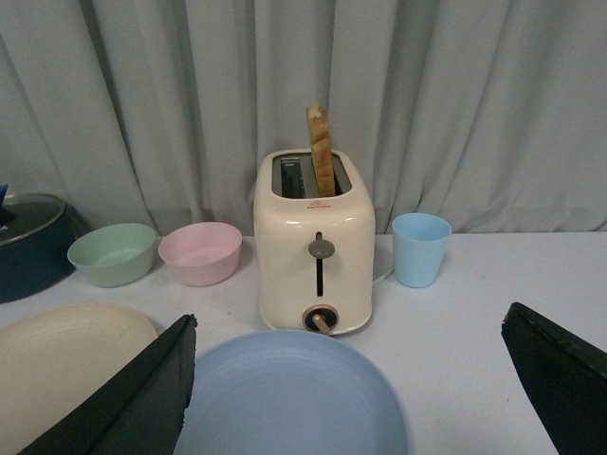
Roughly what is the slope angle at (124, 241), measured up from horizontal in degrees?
About 60 degrees.
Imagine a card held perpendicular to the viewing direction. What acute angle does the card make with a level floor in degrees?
About 60 degrees.
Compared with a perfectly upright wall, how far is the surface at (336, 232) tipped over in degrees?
About 23 degrees.
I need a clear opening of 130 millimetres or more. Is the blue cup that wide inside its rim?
No.
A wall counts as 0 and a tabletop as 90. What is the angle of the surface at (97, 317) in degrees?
About 58 degrees.
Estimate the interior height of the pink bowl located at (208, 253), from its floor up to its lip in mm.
About 39 millimetres.
